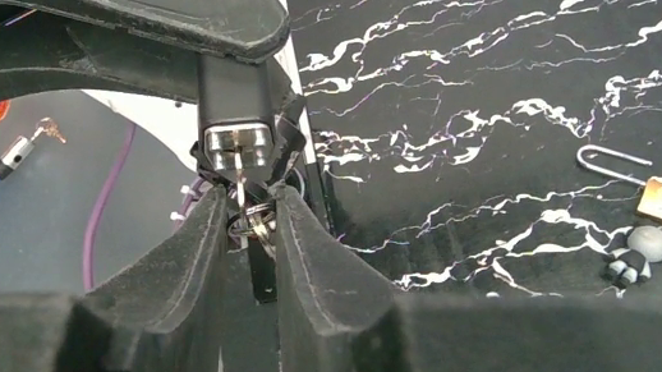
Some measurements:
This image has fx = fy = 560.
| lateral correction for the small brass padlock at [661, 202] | Right |
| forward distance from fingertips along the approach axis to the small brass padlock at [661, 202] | 14.1 centimetres |
